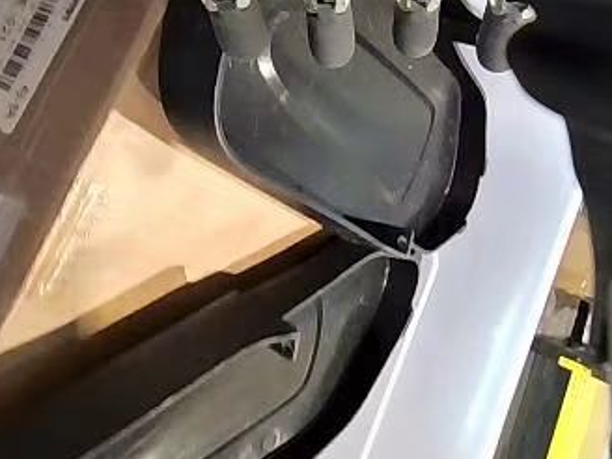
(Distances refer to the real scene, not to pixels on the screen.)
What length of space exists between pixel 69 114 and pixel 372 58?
6.16 inches

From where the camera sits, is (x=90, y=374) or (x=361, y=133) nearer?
(x=90, y=374)

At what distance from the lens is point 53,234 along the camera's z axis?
0.730 feet

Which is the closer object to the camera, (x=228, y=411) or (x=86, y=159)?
(x=86, y=159)

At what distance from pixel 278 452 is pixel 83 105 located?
0.225 m

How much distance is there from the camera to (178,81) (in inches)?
8.44

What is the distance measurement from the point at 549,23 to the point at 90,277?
21.3 cm

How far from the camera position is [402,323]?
40.1 centimetres

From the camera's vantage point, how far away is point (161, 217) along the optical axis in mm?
254

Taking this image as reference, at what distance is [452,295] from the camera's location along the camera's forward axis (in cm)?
44.1

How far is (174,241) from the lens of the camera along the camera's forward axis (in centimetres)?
26.2

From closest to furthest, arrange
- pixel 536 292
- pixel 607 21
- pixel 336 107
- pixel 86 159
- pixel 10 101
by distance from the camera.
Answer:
1. pixel 607 21
2. pixel 86 159
3. pixel 10 101
4. pixel 336 107
5. pixel 536 292

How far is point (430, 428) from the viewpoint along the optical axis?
42.9cm

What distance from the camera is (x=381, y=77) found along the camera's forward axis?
32.1cm

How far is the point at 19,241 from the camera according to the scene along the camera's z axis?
228mm

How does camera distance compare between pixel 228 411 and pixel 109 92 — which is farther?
pixel 228 411

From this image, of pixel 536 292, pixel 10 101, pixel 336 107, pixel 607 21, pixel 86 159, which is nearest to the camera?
pixel 607 21

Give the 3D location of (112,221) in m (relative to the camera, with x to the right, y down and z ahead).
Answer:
(-0.075, -0.004, 0.237)

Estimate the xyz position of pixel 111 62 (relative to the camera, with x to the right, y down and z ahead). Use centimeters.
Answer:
(-7.4, -6.5, 22.8)

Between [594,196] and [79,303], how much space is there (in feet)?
0.704

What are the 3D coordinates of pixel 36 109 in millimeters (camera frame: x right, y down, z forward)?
(-108, -49, 244)

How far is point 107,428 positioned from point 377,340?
215mm

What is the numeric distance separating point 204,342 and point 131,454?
0.189ft
